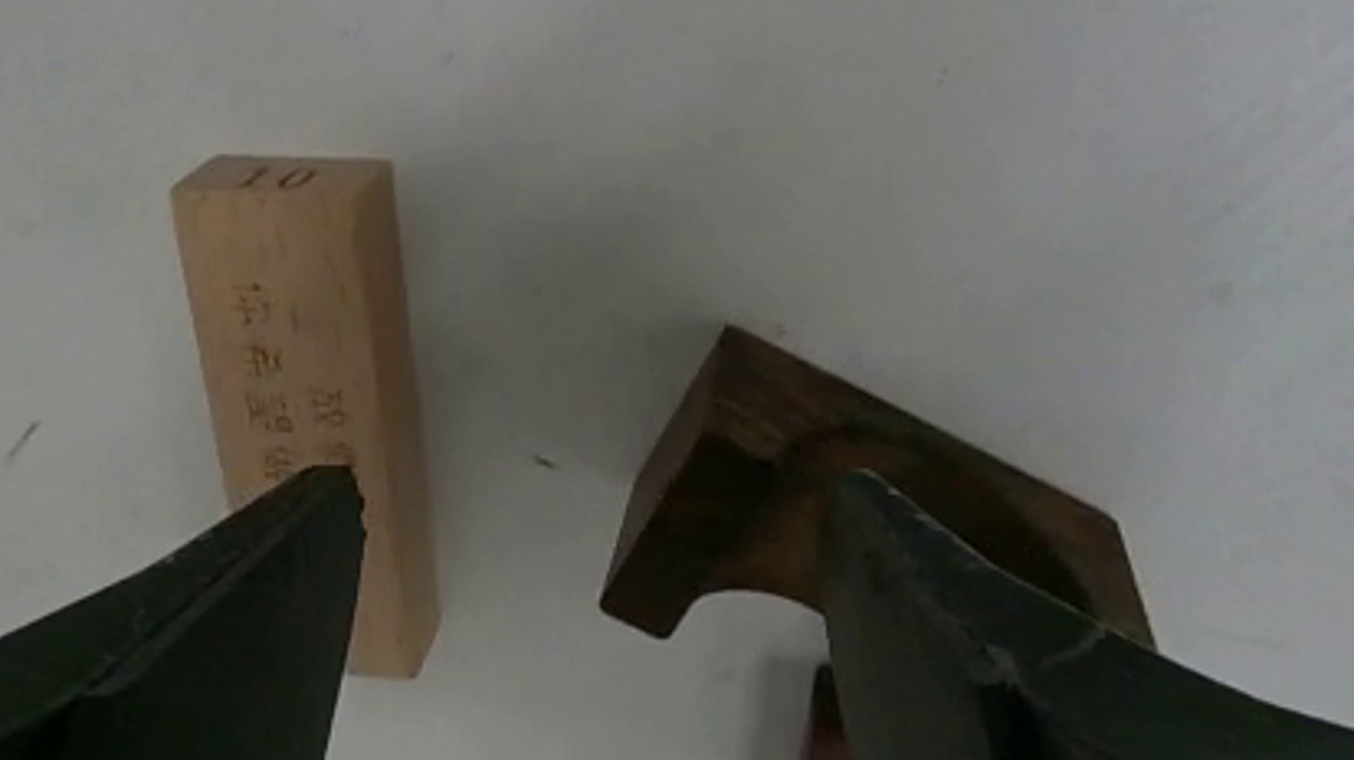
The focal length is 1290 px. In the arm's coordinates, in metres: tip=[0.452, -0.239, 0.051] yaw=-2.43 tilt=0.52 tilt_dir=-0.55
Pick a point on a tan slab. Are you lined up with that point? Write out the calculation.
Tan slab: at (309, 391)
Where the gripper would land: (621, 395)
Gap right in the picture ≈ -0.038 m
Gap up in the picture ≈ 0.005 m
Picture right, in the arm's axes = (cos(yaw), sin(yaw)) = (cos(-2.43), sin(-2.43)) = (-0.757, -0.653)
Picture up, in the arm's axes = (-sin(yaw), cos(yaw)) = (0.653, -0.757)
Move = gap right × picture right + gap up × picture up = -0.038 × (-0.757, -0.653) + 0.005 × (0.653, -0.757) = (0.032, 0.021) m
Target = tip + move = (0.452, -0.239) + (0.032, 0.021) = (0.484, -0.218) m
Length of the move = √(0.032² + 0.021²) = 0.038 m
Lined up (within 0.02 m)? 0.038 ≥ 0.02, so no
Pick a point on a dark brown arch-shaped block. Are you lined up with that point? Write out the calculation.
Dark brown arch-shaped block: at (739, 466)
Where the gripper would land: (621, 395)
Gap right in the picture ≈ 0.019 m
Gap up in the picture ≈ 0.002 m
Picture right, in the arm's axes = (cos(yaw), sin(yaw)) = (cos(-2.43), sin(-2.43)) = (-0.757, -0.653)
Picture up, in the arm's axes = (-sin(yaw), cos(yaw)) = (0.653, -0.757)
Move = gap right × picture right + gap up × picture up = 0.019 × (-0.757, -0.653) + 0.002 × (0.653, -0.757) = (-0.013, -0.014) m
Target = tip + move = (0.452, -0.239) + (-0.013, -0.014) = (0.439, -0.253) m
Length of the move = √((-0.013)² + (-0.014)²) = 0.019 m
Lined up (within 0.02 m)? 0.019 < 0.02, so yes
